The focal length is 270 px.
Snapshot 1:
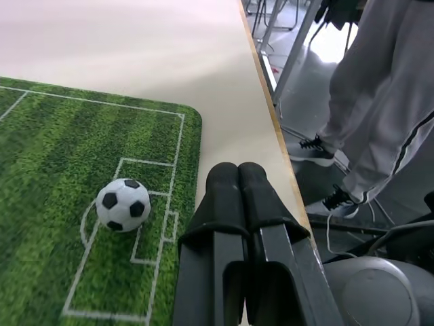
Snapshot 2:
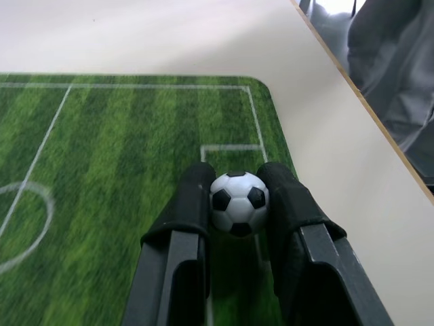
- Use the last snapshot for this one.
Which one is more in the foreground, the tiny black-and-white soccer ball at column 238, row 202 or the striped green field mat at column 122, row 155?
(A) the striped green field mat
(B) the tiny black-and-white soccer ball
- B
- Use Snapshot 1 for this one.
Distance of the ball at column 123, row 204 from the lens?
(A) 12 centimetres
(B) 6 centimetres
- A
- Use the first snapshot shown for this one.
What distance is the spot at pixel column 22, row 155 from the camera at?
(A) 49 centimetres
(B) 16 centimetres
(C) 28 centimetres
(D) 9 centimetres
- B
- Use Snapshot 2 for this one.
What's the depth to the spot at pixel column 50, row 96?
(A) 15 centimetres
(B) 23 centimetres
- A
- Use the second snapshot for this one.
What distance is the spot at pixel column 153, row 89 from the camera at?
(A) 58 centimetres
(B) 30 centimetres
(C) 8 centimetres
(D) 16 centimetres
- D
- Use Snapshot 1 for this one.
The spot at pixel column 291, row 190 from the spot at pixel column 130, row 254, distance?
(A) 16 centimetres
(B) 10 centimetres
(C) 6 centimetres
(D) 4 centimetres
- B
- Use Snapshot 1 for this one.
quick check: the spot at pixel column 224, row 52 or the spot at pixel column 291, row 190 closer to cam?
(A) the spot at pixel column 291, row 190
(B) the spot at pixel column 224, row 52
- A
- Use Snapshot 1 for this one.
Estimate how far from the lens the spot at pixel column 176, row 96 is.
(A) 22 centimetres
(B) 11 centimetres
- A
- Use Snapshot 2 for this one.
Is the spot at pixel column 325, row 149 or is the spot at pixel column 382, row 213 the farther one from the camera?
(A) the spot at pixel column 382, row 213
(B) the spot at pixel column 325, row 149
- B
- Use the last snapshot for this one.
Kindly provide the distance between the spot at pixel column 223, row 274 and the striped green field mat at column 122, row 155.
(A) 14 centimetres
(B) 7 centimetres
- B
